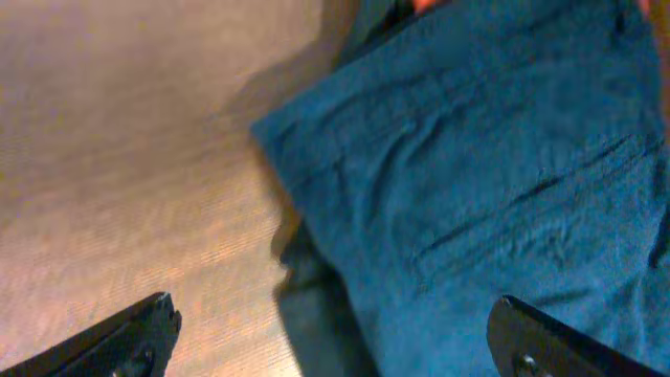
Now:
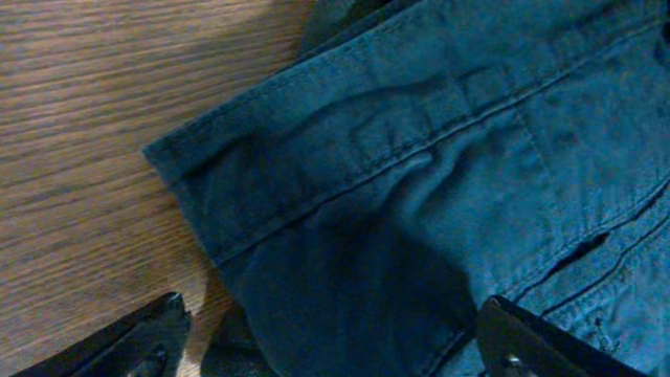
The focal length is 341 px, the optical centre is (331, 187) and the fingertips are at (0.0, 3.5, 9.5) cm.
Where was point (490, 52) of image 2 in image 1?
[456, 56]
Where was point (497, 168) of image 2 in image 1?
[462, 130]
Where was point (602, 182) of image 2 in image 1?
[551, 139]
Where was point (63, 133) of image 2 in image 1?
[206, 121]
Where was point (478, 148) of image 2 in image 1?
[448, 117]
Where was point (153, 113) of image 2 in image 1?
[250, 109]
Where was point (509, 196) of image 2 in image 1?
[472, 148]
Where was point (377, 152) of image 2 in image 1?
[381, 123]
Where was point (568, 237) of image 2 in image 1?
[526, 178]
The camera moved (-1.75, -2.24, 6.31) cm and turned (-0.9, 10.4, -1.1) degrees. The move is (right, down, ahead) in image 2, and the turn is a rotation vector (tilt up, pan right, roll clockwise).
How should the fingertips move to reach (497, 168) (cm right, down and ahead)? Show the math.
Match in image 1: (462, 130)
Lens distortion: small
Corrected for the turn = (462, 130) rotated by (0.9, -10.4, 1.1) degrees = (396, 129)
Disparity in x = 396 − 497 = -101 px
Pixels from centre = 396 − 331 = 65 px
Depth = (focal length × move right − pixels from centre × move ahead) / disparity = (341 × (-1.75) − 65 × 6.31) / (-101) = (-596.75 − 410.15) / (-101) = -1006.9 / (-101) = 10.0 cm
Right of the camera = (x − centre x) × depth / focal length = (497 − 331) × 10.0 / 341 = 4.9 cm
Down from the camera = (y − centre y) × depth / focal length = (168 − 187) × 10.0 / 341 = -0.6 cm
From the fingertips = (right, down, depth) − fingertips = (4.9, -0.6, 10.0) − (0.0, 3.5, 9.5) = (4.9, -4.1, 0.5) cm
Would the fingertips close on that exact spot? no
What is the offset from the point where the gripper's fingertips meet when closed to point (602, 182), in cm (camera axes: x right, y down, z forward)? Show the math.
Match in image 1: (551, 139)
Lens distortion: small
Corrected for the turn = (551, 139) rotated by (0.9, -10.4, 1.1) degrees = (473, 141)
Disparity in x = 473 − 602 = -129 px
Pixels from centre = 473 − 331 = 142 px
Depth = (focal length × move right − pixels from centre × move ahead) / disparity = (341 × (-1.75) − 142 × 6.31) / (-129) = (-596.75 − 896.02) / (-129) = -1492.77 / (-129) = 11.6 cm
Right of the camera = (x − centre x) × depth / focal length = (602 − 331) × 11.6 / 341 = 9.2 cm
Down from the camera = (y − centre y) × depth / focal length = (182 − 187) × 11.6 / 341 = -0.2 cm
From the fingertips = (right, down, depth) − fingertips = (9.2, -0.2, 11.6) − (0.0, 3.5, 9.5) = (9.2, -3.7, 2.1) cm
Would the fingertips close on that exact spot? no
